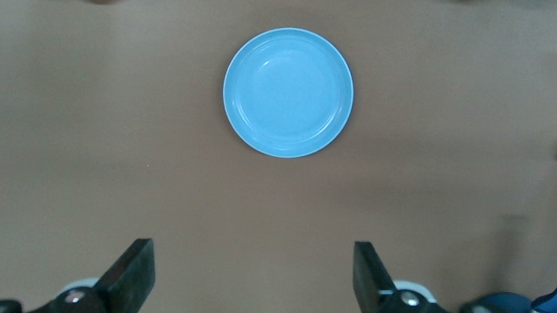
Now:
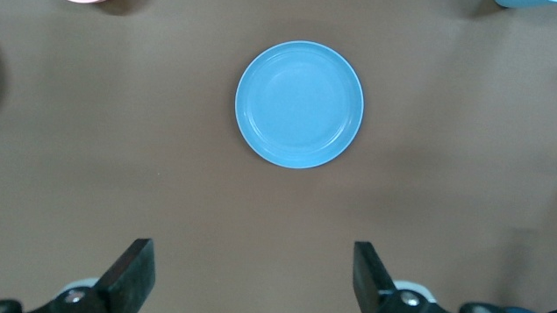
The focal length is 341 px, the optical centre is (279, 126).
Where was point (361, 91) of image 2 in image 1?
[351, 79]
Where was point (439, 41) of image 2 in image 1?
[430, 26]
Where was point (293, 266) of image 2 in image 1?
[285, 255]
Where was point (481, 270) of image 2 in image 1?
[473, 257]
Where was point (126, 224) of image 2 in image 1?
[117, 216]
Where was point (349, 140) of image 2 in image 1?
[339, 129]
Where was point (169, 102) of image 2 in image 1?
[157, 92]
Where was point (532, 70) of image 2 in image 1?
[524, 55]
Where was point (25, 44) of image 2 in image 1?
[8, 35]
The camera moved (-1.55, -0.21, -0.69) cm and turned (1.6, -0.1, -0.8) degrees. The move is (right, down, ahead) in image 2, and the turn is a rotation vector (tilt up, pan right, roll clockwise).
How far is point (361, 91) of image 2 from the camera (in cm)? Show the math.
Match in image 1: (351, 79)
Lens distortion: small
With the camera's turn undone = (351, 79) rotated by (-1.6, 0.1, 0.8) degrees = (352, 90)
Shift in x = 352 - 361 = -9 px, too small to triangulate
Estimated depth ≈ 52.4 cm
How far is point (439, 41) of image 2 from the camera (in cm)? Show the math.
Match in image 1: (430, 26)
Lens distortion: small
With the camera's turn undone = (430, 26) rotated by (-1.6, 0.1, 0.8) degrees = (431, 38)
Shift in x = 431 - 439 = -8 px, too small to triangulate
Estimated depth ≈ 52.6 cm
